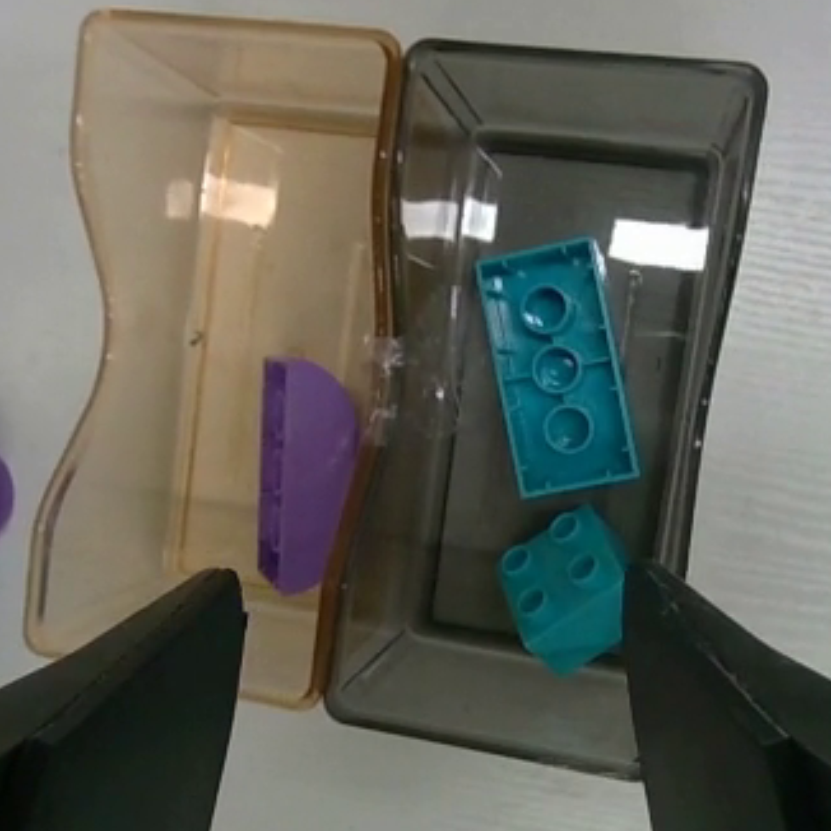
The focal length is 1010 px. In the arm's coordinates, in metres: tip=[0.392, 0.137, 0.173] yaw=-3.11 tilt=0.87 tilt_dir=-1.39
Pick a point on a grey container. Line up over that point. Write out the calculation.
Grey container: at (526, 149)
Going straight down, the gripper lands at: (544, 514)
Error right in the image ≈ -0.003 m
Error up in the image ≈ 0.103 m
Image right, in the arm's axes = (cos(yaw), sin(yaw)) = (cos(-3.11), sin(-3.11)) = (-1.000, -0.032)
Image up, in the arm's axes = (-sin(yaw), cos(yaw)) = (0.032, -1.000)
Move = error right · image right + error up · image up = -0.003 · (-1.000, -0.032) + 0.103 · (0.032, -1.000) = (0.006, -0.103) m
New position = tip + move = (0.392, 0.137) + (0.006, -0.103) = (0.398, 0.034) m
Distance to move = √(0.006² + (-0.103)²) = 0.103 m
Lined up before the move (within 0.02 m)? 0.103 ≥ 0.02, so no
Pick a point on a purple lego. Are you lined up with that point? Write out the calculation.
Purple lego: at (312, 424)
Going straight down, the gripper lands at: (544, 514)
Error right in the image ≈ -0.057 m
Error up in the image ≈ 0.027 m
Image right, in the arm's axes = (cos(yaw), sin(yaw)) = (cos(-3.11), sin(-3.11)) = (-1.000, -0.032)
Image up, in the arm's axes = (-sin(yaw), cos(yaw)) = (0.032, -1.000)
Move = error right · image right + error up · image up = -0.057 · (-1.000, -0.032) + 0.027 · (0.032, -1.000) = (0.058, -0.025) m
New position = tip + move = (0.392, 0.137) + (0.058, -0.025) = (0.450, 0.112) m
Distance to move = √(0.058² + (-0.025)²) = 0.063 m
Lined up (within 0.02 m)? 0.063 ≥ 0.02, so no
